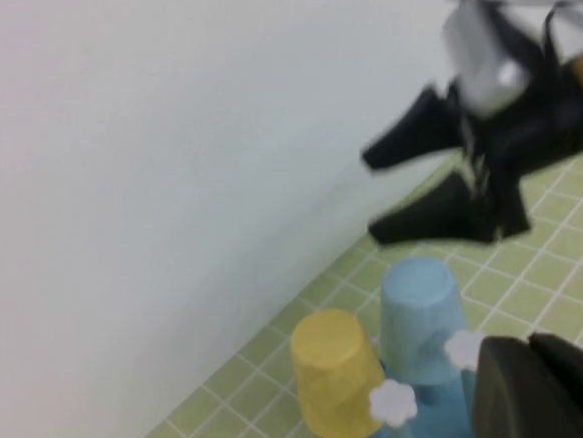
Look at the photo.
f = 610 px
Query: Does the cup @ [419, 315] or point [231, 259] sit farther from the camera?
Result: point [231, 259]
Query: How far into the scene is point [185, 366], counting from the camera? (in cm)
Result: 66
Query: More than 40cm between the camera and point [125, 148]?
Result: Yes.
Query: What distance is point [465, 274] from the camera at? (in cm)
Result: 73
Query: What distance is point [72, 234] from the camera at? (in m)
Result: 0.51
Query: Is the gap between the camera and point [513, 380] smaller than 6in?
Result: Yes.
